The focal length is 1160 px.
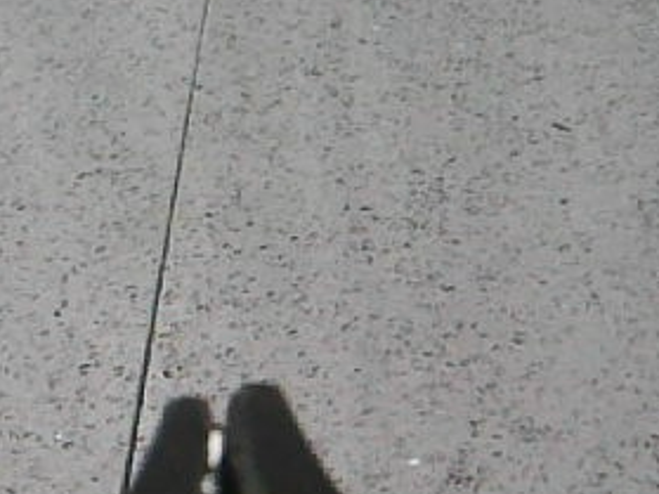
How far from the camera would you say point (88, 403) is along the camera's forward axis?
31.7 cm

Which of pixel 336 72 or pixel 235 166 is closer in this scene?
pixel 235 166

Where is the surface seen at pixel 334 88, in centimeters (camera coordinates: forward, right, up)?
(40.1, 0.2, 5.5)

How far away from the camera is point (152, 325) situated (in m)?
0.336

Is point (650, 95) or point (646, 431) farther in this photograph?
point (650, 95)

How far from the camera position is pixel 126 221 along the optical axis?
36.2cm

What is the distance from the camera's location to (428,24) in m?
0.422

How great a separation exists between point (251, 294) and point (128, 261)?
0.133 ft

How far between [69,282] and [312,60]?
124 millimetres

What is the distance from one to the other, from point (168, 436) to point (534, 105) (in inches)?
12.06

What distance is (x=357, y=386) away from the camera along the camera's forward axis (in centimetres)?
31.8

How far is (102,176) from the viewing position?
1.232ft

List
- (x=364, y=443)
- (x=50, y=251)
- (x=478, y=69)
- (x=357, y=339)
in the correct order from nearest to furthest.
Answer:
(x=364, y=443)
(x=357, y=339)
(x=50, y=251)
(x=478, y=69)

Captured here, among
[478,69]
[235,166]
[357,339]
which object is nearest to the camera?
[357,339]

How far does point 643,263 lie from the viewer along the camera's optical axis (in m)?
0.344

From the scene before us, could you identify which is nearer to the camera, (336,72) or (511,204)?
(511,204)

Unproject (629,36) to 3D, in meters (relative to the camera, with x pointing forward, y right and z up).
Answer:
(0.413, 0.104, 0.073)

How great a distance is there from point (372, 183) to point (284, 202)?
2.8 centimetres

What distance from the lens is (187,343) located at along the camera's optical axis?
330 millimetres

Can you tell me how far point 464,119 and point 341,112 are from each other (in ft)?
0.133

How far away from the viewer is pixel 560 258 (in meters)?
0.347

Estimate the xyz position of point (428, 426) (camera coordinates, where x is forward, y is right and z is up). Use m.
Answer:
(0.310, 0.025, -0.046)

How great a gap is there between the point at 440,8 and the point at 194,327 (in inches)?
6.53
